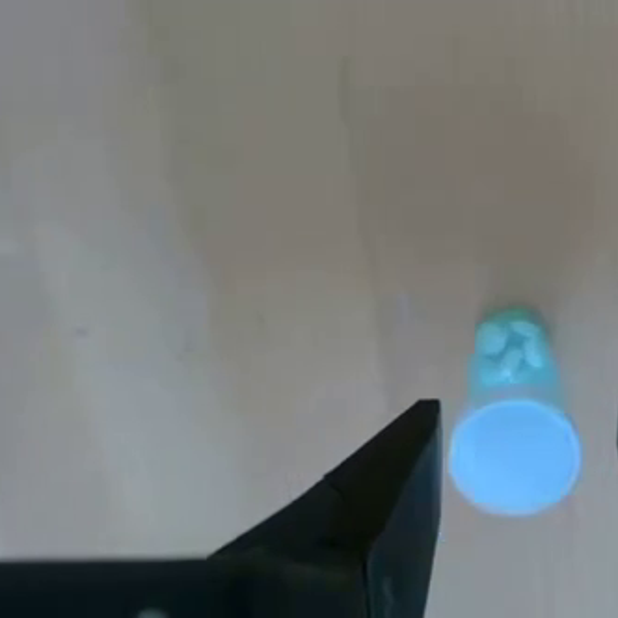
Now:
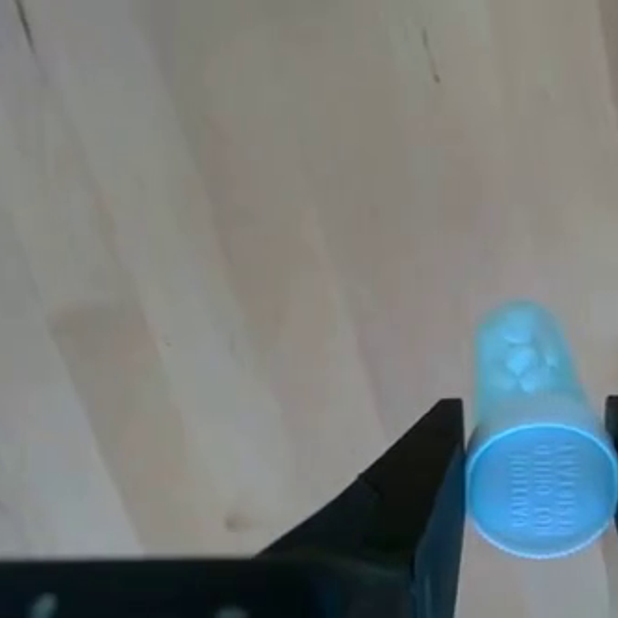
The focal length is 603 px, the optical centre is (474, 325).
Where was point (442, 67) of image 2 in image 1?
out of view
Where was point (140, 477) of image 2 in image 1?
[29, 512]
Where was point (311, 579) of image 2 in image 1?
on the gripper
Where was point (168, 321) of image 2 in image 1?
[79, 301]
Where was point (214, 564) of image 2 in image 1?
on the gripper
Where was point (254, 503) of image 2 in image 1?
hidden
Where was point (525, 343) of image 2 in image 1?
moved
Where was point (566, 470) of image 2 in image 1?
moved
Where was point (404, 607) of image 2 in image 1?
on the gripper
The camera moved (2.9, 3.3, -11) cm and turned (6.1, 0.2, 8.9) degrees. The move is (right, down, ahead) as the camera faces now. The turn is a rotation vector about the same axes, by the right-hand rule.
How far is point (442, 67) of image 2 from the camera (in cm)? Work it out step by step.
Same point in image 1: out of view, so can't triangulate
Depth: about 26.3 cm
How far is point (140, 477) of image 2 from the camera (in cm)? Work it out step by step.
Same point in image 1: (29, 512)
Lens distortion: too large to triangulate
Depth: about 31.0 cm
